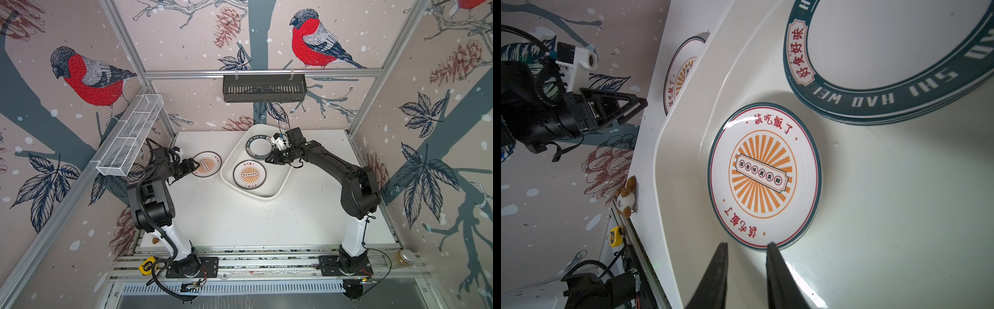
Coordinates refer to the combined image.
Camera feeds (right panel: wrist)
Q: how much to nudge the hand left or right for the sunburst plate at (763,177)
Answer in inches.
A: right: 1.0
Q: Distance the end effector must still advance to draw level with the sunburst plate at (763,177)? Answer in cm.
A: 13.7
